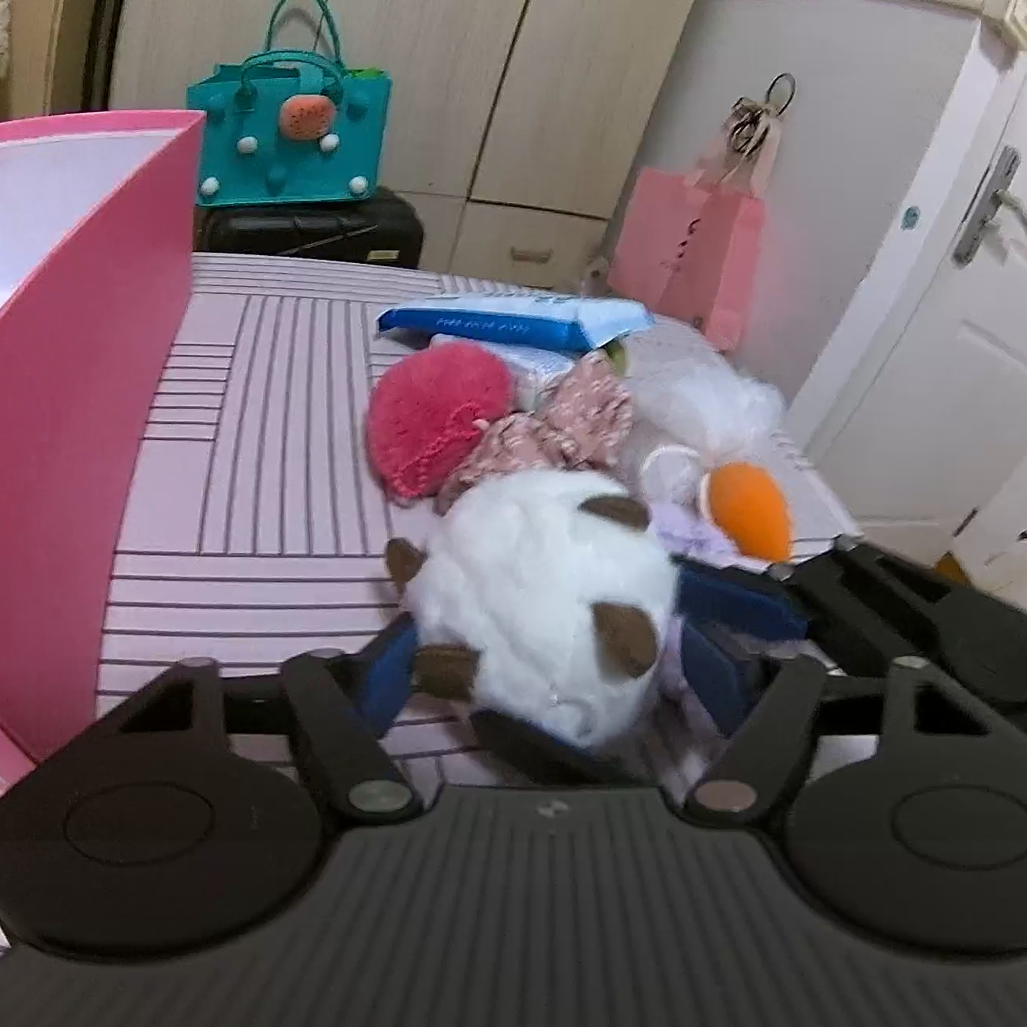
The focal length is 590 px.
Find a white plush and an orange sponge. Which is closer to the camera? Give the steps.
White plush: at (543, 601), depth ≈ 13.7 cm
Orange sponge: at (752, 509), depth ≈ 24.3 cm
Compare the depths: 13.7 < 24.3
Closer: white plush
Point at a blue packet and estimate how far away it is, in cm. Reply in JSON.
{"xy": [511, 319], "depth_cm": 27.0}
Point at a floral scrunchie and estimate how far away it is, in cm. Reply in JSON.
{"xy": [558, 430], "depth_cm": 23.3}
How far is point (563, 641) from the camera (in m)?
0.132
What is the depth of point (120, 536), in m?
0.167
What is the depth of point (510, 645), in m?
0.135
